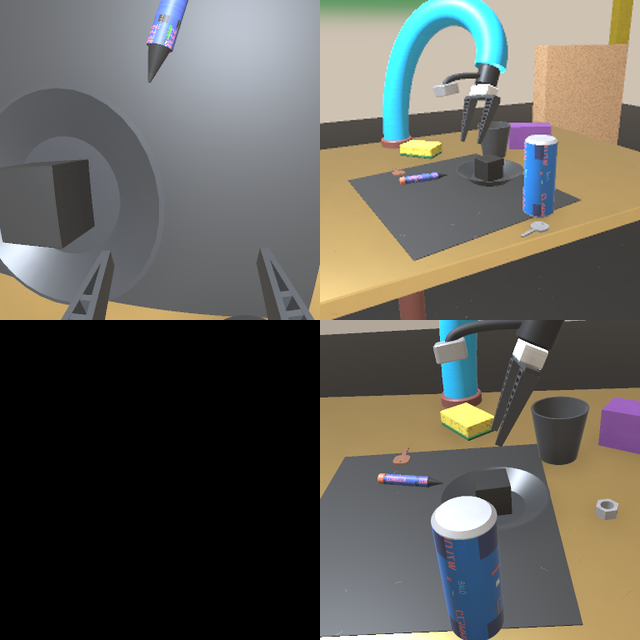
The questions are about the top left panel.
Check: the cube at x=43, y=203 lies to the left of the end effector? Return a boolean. true
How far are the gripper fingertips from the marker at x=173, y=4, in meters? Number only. 0.139
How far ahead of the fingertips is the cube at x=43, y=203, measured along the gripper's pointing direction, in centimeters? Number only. 2.8
